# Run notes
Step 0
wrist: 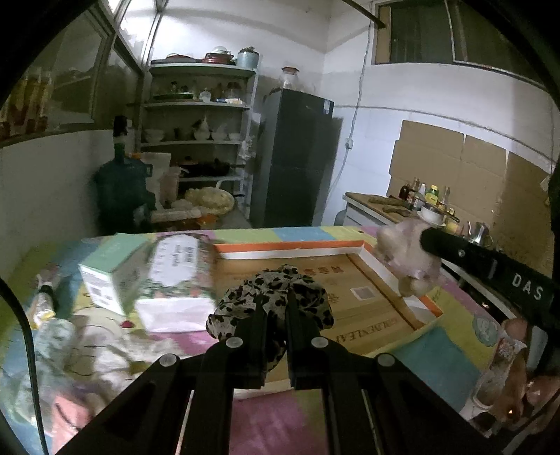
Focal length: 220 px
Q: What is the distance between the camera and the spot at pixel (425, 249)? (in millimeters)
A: around 136 mm
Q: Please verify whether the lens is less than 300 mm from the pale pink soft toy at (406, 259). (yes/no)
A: yes
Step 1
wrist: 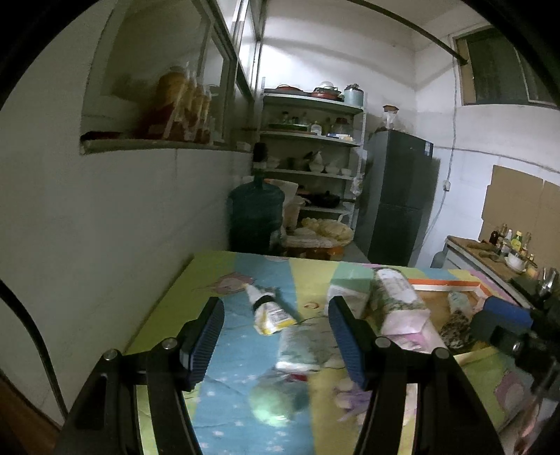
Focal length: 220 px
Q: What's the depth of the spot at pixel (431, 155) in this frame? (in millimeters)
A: around 1578 mm
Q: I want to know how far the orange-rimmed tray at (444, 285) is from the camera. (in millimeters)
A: around 398 mm
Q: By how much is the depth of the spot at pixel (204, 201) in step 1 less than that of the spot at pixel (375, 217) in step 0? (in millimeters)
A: 439 mm
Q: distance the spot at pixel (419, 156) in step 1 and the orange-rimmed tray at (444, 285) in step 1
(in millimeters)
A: around 1803 mm
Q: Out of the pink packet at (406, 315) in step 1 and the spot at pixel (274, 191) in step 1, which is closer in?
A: the pink packet at (406, 315) in step 1
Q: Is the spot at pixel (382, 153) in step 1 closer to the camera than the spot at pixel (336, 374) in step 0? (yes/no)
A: no
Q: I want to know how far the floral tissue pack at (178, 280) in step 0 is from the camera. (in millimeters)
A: around 202 mm
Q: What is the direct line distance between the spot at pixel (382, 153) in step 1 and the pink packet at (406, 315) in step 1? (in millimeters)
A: around 1916 mm
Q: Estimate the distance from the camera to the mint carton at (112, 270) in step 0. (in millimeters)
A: around 181 mm
